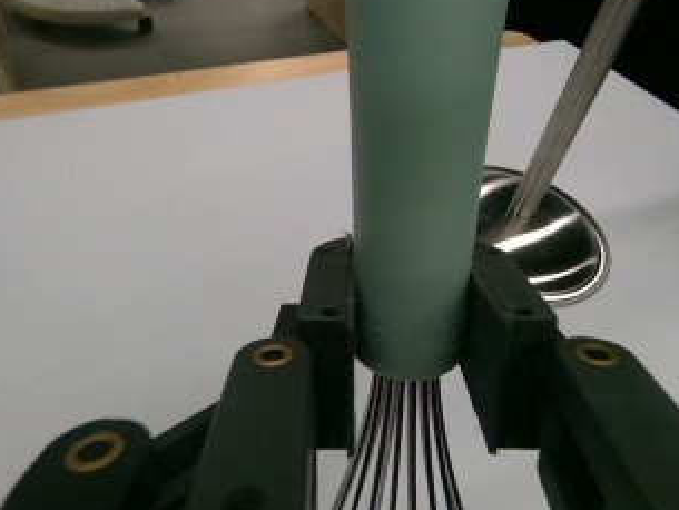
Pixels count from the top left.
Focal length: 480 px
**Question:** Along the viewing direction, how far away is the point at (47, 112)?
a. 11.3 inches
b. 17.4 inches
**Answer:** b. 17.4 inches

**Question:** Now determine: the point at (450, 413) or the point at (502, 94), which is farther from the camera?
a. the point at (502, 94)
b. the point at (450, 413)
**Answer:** a. the point at (502, 94)

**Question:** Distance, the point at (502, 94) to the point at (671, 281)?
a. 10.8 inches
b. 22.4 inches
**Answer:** a. 10.8 inches

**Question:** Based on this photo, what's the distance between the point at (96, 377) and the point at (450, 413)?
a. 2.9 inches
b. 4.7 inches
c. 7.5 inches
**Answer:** c. 7.5 inches

